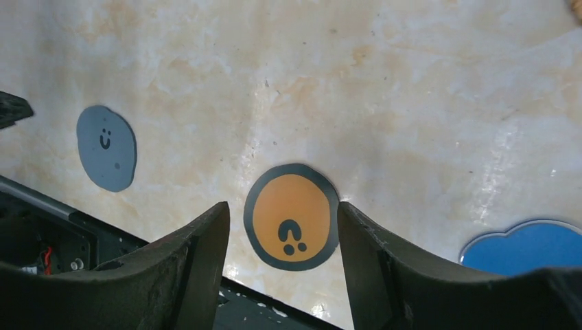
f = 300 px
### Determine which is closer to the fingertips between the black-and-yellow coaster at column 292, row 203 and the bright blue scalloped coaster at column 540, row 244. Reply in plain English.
My pick is the black-and-yellow coaster.

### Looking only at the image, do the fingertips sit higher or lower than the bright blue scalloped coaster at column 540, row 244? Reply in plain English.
The fingertips are higher in the image.

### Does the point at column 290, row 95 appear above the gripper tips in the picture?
Yes.

